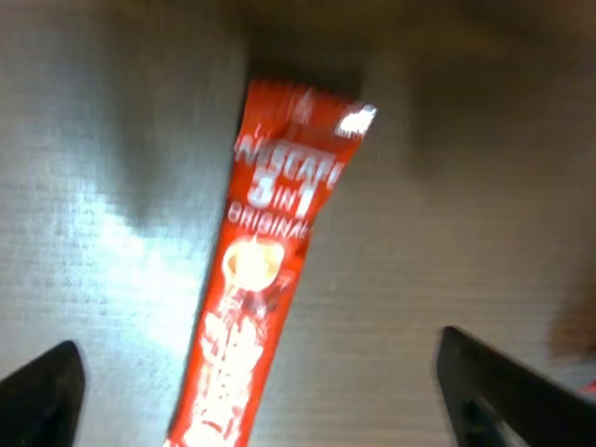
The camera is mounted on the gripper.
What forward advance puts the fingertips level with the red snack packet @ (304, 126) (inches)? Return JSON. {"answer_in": 1.4}
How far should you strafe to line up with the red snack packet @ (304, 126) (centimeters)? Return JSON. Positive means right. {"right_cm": 1.4}
